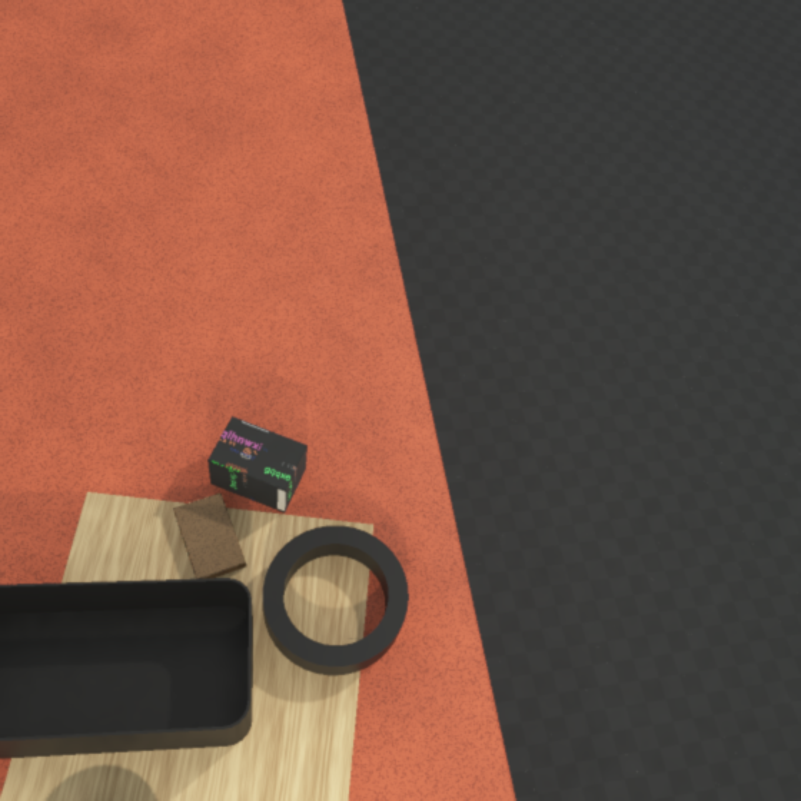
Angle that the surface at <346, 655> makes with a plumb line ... 90°
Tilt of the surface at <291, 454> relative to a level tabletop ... 1°
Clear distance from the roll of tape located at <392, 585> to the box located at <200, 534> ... 0.7 inches
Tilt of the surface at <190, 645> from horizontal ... 0°
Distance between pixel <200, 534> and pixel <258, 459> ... 2.8 inches
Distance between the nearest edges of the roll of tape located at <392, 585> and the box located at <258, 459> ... 1.2 inches
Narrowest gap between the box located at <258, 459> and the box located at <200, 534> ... 0.3 inches
